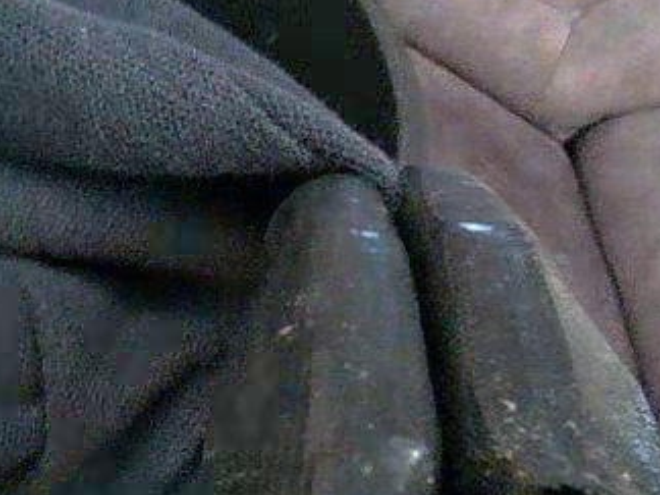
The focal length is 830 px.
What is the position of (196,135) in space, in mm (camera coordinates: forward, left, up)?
(86, 14, 12)

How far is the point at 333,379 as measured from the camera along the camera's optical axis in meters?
0.059

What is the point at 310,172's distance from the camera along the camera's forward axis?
0.289ft

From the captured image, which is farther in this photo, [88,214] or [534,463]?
[88,214]

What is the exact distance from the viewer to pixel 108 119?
0.283 ft

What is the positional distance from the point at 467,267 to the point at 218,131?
0.030 metres

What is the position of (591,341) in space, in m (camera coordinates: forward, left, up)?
(0.069, -0.021, -0.008)

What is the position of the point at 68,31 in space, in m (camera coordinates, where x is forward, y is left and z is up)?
(0.089, 0.029, 0.024)

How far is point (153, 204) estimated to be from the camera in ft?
0.316

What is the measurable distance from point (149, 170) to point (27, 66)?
0.059 feet

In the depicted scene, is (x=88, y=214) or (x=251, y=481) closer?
(x=251, y=481)

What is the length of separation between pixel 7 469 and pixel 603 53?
3.340ft

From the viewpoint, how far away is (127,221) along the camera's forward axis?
9.5cm

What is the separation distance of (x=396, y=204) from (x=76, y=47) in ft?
0.127

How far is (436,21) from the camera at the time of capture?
0.959 metres

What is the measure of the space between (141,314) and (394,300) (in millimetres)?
44

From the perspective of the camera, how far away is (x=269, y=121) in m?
0.087

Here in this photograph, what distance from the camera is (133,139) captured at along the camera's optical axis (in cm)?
8.6

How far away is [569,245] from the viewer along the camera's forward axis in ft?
2.932
